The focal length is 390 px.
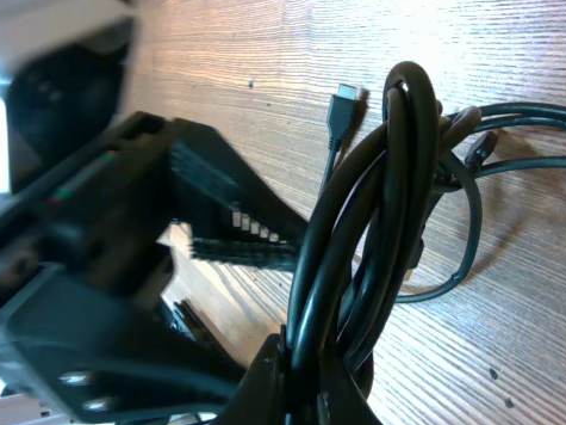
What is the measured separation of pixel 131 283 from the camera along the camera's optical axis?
0.152 meters

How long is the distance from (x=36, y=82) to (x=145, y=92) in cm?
66.3

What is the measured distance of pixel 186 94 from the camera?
55.0 cm

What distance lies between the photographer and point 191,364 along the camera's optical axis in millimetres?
104

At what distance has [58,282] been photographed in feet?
0.338

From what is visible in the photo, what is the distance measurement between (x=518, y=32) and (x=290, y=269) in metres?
0.169

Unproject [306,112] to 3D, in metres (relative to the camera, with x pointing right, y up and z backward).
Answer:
(0.021, 0.087, -0.339)

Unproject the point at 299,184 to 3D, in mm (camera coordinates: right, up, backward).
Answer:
(16, 26, -361)

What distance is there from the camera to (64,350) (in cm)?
9.5

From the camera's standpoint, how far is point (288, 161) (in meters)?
0.369

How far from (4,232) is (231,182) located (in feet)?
0.234

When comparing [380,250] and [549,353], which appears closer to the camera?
[380,250]

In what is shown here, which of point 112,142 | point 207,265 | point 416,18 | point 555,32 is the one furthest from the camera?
point 207,265

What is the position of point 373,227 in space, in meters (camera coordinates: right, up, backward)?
(0.020, -0.003, -0.085)

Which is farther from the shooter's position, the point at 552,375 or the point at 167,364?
the point at 552,375

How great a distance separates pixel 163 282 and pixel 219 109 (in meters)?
0.337

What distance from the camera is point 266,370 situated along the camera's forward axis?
73mm

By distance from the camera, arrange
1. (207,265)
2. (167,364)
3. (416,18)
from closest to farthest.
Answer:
(167,364), (416,18), (207,265)

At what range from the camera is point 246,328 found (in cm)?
48.6

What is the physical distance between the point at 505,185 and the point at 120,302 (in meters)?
0.199

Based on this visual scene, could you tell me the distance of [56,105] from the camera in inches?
3.84

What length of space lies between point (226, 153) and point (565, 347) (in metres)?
0.196

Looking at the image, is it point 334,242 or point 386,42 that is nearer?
point 334,242
